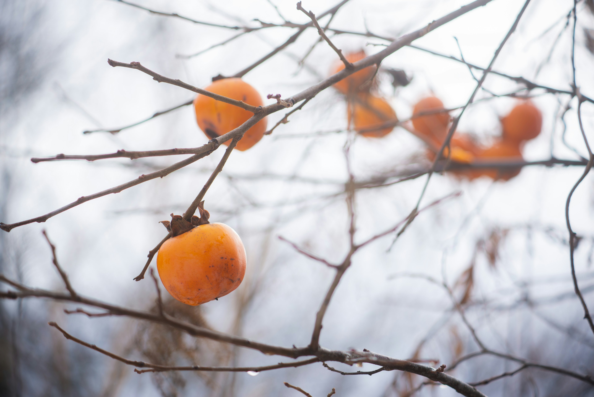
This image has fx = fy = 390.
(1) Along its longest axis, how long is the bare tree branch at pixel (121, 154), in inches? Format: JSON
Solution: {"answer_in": 4.2}
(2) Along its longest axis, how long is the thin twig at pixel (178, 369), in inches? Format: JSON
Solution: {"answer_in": 8.6}
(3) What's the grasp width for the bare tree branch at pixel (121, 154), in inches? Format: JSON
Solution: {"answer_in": 0.2}
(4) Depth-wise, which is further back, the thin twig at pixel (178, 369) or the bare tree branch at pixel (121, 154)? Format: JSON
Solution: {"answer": "thin twig"}
